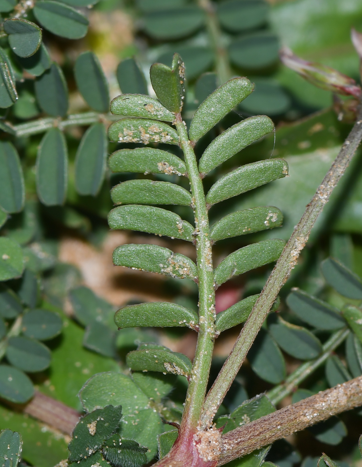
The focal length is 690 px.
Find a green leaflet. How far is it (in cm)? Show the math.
Pixel: (150, 221)
Opposite edges: (108, 213), (194, 228)
Size in the image = √((194 - 108)² + (228 - 213)²) = 87 px
Actual size ≈ 1.0 cm
Distance = focal length × actual size / size in the image = 690 × 1.0 / 87 = 7.9 cm
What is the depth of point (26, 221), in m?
0.106
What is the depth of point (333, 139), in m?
0.111
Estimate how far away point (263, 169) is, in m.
0.080
